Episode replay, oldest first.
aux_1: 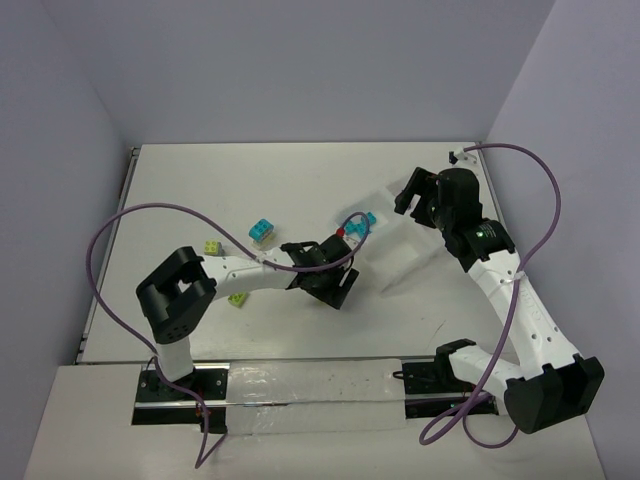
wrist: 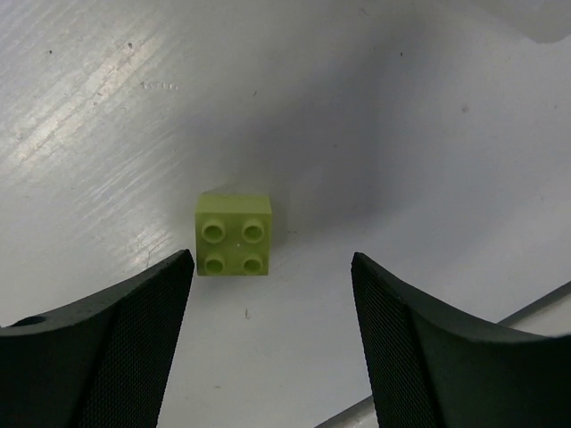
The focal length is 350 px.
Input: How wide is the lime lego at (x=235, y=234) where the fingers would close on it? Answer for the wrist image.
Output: About 3.1 centimeters, judging by the image.
